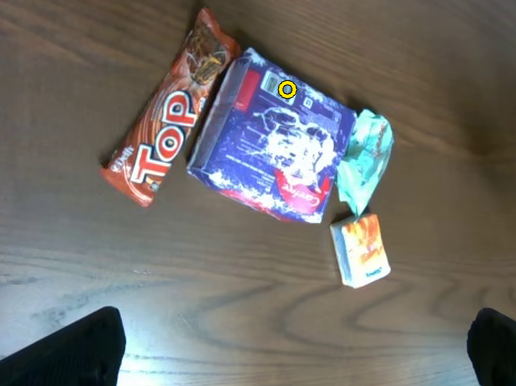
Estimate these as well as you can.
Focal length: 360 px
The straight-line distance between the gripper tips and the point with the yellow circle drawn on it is 10.4 inches.
